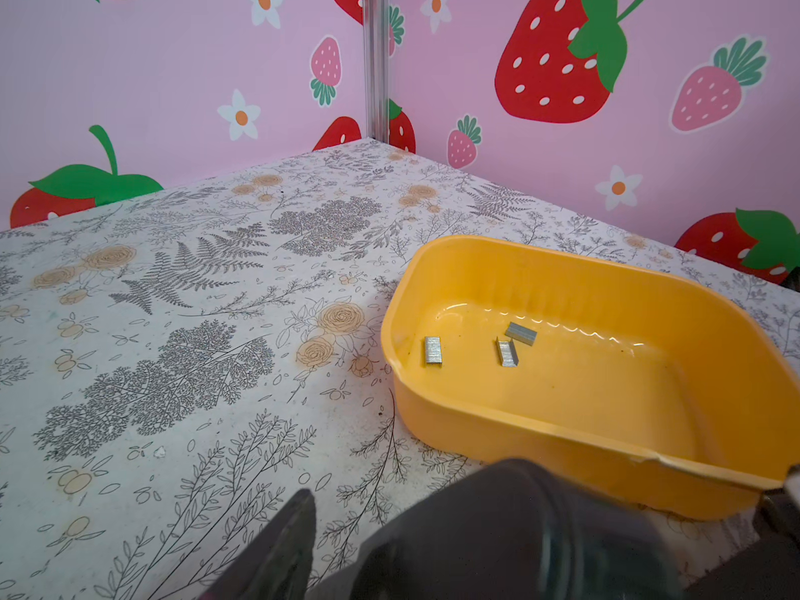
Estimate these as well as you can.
### What left-right shift would put the TCP in line with the yellow tray at (x=655, y=399) (mm)? No need to be exact.
Right 172 mm.

### Distance from the jaw tips to the yellow tray at (x=655, y=399) along the approach axis (mm)? No need to be exact.
140 mm.

